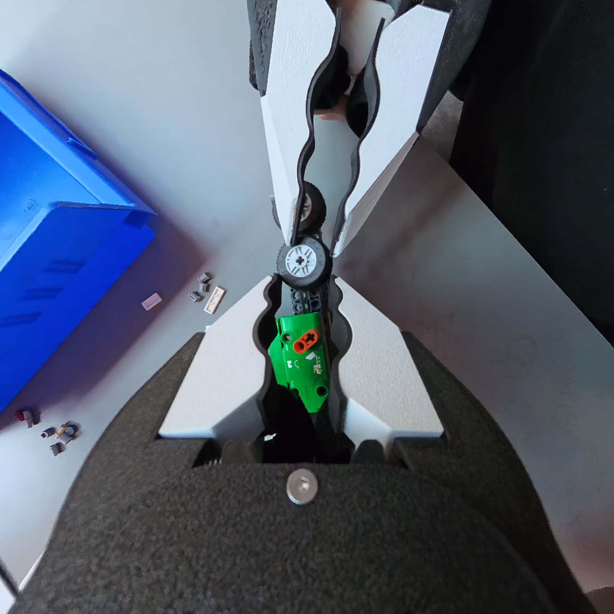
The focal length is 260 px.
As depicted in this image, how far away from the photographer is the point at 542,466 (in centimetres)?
23.2

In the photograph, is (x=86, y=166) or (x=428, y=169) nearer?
(x=86, y=166)

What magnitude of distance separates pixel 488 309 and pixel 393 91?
19.1 cm

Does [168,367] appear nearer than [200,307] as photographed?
Yes

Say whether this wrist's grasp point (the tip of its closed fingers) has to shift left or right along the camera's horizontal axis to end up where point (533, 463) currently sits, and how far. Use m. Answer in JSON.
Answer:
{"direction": "right", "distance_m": 0.204}

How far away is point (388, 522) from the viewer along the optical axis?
45 millimetres

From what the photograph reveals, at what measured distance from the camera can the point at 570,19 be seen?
0.471ft

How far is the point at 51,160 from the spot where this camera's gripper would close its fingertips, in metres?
0.251

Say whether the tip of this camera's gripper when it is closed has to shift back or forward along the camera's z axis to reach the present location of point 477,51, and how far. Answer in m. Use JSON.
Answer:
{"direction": "forward", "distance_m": 0.052}

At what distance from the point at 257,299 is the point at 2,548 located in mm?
386

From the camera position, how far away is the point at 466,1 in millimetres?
98

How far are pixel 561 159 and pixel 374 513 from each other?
0.244 m

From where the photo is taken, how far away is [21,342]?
0.183 m

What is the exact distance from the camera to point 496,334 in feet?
0.735

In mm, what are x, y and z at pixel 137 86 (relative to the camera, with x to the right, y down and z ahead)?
(-141, -183, 214)

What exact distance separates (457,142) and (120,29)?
0.300m

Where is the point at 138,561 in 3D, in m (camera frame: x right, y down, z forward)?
(-0.027, 0.040, 0.041)

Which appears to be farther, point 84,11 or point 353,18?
point 84,11

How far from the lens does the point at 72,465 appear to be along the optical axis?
0.792 feet

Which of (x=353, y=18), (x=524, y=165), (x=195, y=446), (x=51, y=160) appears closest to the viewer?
(x=195, y=446)

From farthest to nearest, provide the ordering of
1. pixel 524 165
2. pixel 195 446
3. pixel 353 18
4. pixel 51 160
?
pixel 51 160 → pixel 524 165 → pixel 353 18 → pixel 195 446

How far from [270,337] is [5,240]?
0.920ft

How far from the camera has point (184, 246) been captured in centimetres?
22.4

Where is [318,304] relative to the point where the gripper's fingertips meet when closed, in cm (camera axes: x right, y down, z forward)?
(0.7, 1.3, 0.1)

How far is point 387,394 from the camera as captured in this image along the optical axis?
0.072 m

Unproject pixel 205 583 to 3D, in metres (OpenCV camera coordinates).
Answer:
(-0.015, 0.042, 0.039)

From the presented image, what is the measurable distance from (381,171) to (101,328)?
25.9cm
